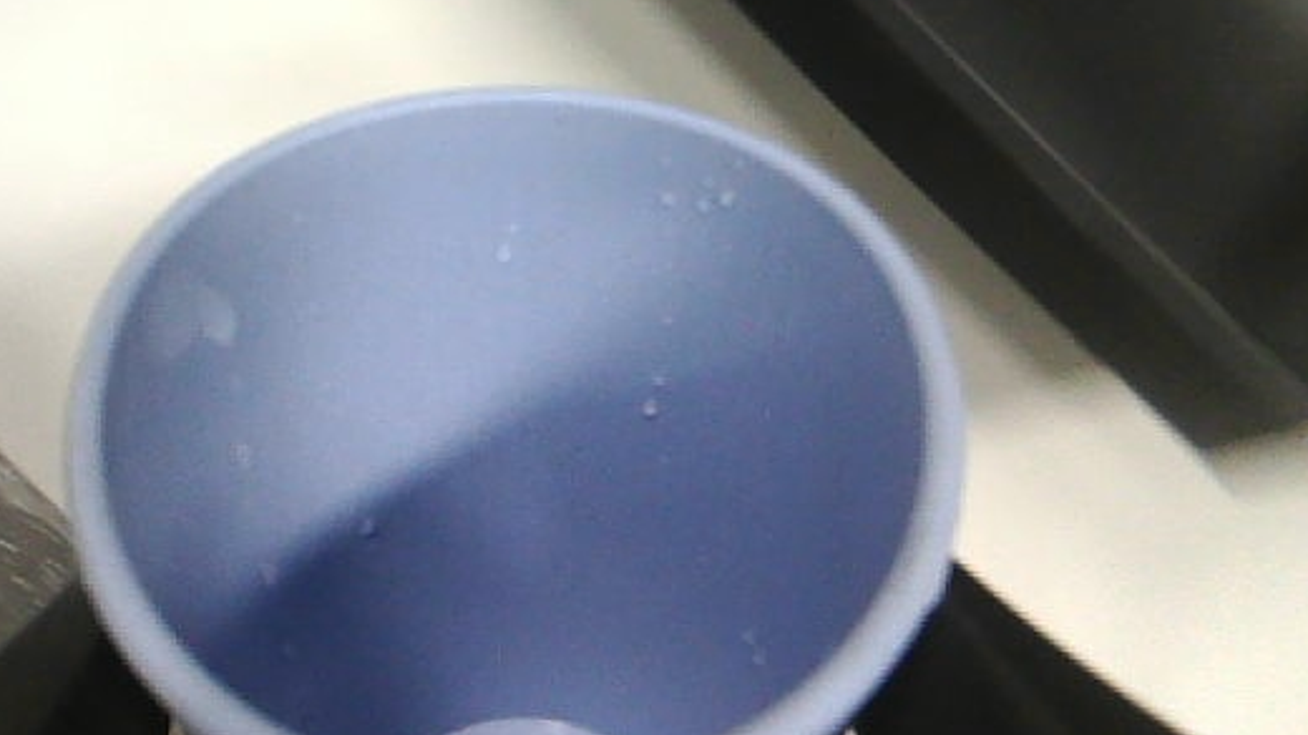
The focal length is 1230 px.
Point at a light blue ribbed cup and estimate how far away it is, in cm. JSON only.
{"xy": [519, 434], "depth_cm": 16.8}
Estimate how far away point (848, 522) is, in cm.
12.6
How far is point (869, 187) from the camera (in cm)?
31.7
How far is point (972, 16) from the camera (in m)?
0.26
